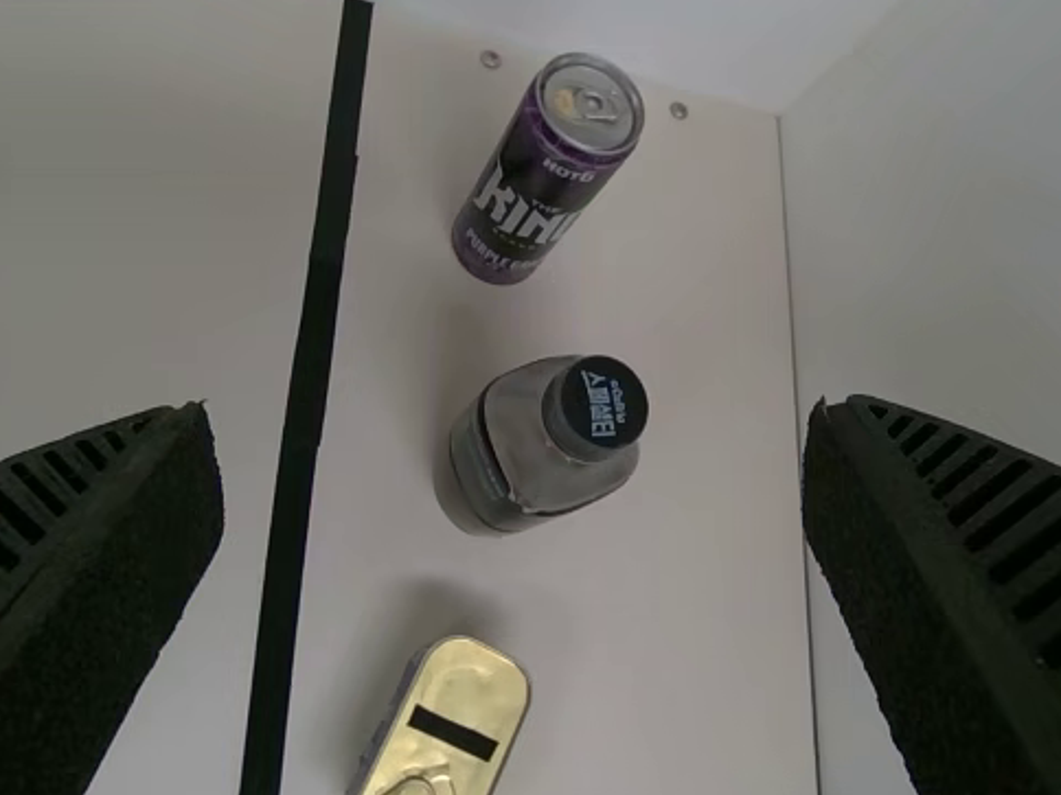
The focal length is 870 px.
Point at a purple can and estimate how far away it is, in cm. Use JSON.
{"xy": [579, 119], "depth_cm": 39.4}
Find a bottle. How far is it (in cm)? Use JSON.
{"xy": [544, 445], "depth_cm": 34.9}
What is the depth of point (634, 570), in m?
0.50
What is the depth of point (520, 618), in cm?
46.7
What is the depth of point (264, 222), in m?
0.48
